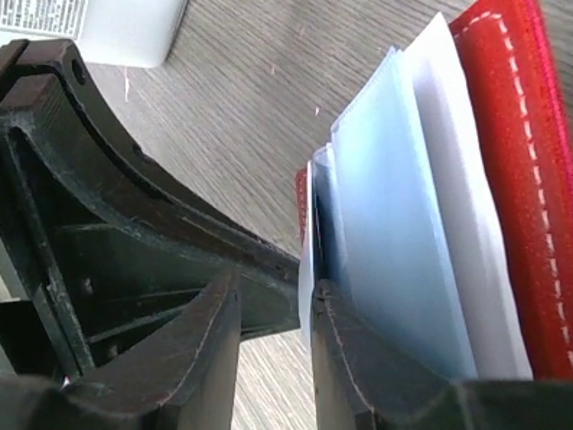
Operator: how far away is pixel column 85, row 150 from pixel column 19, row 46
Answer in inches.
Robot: 1.5 in
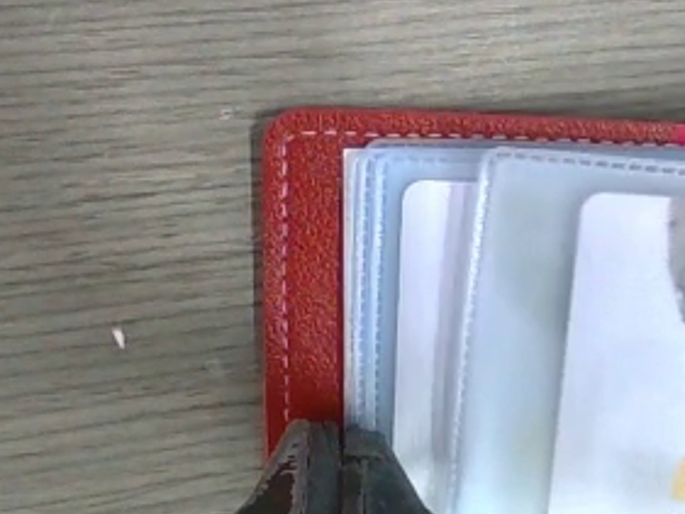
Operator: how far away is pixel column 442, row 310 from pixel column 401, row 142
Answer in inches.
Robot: 1.0 in
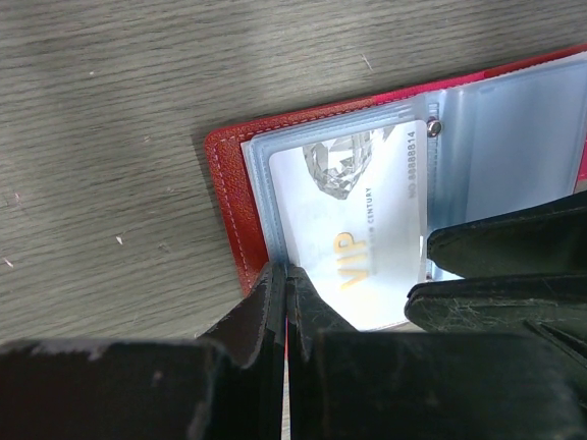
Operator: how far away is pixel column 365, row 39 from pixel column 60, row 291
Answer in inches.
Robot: 5.3 in
